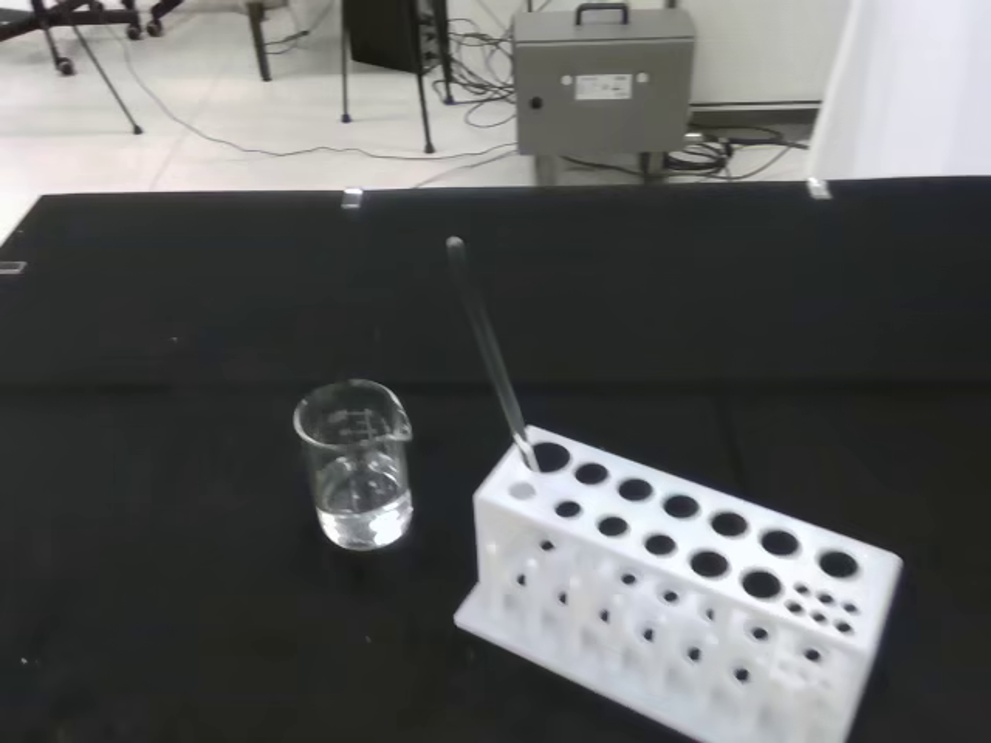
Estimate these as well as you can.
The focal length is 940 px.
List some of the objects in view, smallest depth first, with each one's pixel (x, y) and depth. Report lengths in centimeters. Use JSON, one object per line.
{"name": "glass stirring rod", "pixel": [488, 344], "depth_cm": 52.4}
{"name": "glass beaker", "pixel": [353, 434], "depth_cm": 65.7}
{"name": "gray metal box", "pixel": [589, 81], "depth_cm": 237.3}

